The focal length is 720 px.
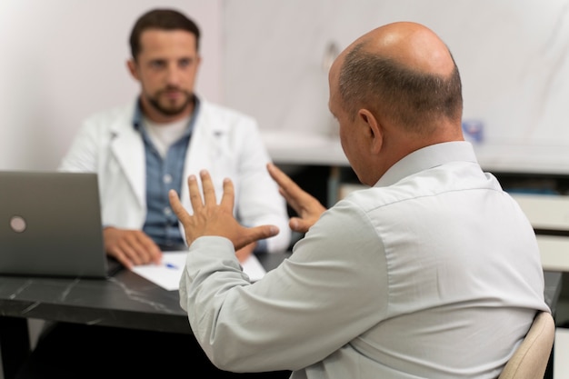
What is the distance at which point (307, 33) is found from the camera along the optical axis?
3.33 metres

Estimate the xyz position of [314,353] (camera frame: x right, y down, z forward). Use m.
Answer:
(0.05, 0.25, 1.09)

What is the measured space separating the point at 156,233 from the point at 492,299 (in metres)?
1.45

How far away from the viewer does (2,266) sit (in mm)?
1697

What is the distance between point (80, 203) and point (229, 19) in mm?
2028

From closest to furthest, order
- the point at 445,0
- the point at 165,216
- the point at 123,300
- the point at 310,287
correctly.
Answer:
the point at 310,287 → the point at 123,300 → the point at 165,216 → the point at 445,0

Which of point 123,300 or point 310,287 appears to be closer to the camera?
point 310,287

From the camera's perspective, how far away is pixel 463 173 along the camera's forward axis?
113 centimetres

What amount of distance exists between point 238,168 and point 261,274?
32.1 inches

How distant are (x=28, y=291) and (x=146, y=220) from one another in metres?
0.74

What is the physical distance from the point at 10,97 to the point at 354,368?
1594 millimetres

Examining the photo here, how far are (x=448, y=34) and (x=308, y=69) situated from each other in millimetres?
658

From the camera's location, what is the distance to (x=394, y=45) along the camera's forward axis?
3.59ft

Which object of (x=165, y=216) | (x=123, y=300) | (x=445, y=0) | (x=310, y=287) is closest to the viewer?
(x=310, y=287)

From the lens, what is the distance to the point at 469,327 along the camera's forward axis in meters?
1.05

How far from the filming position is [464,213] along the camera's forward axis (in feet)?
3.47

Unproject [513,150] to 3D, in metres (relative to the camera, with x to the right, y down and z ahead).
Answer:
(0.91, -0.16, 2.88)

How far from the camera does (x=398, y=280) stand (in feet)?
3.35

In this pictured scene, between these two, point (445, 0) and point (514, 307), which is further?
point (445, 0)

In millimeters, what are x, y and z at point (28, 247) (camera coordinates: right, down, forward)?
(-593, 135, 1674)

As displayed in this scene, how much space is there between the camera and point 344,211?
1055 millimetres

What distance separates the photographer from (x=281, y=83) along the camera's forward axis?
3426 mm

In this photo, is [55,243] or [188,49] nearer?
[55,243]
